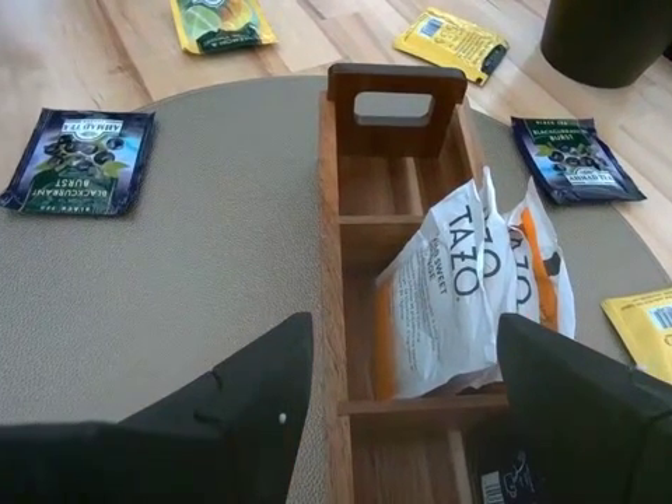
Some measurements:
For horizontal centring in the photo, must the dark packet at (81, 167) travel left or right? right
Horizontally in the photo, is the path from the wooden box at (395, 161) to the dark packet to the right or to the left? left
